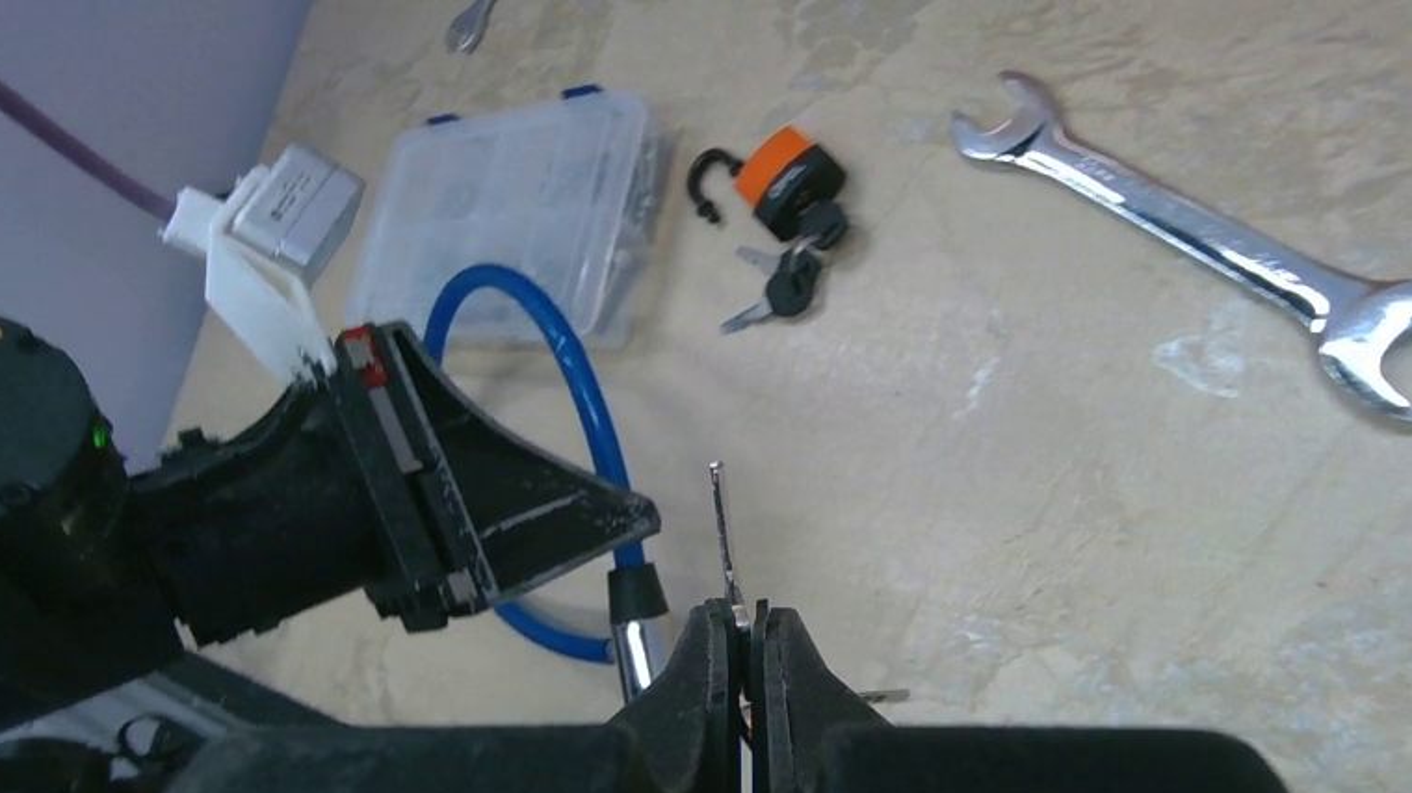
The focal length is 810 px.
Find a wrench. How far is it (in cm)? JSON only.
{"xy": [1357, 314], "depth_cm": 26.9}
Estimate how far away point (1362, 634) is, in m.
0.255
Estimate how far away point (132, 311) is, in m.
0.666
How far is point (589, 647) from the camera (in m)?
0.385
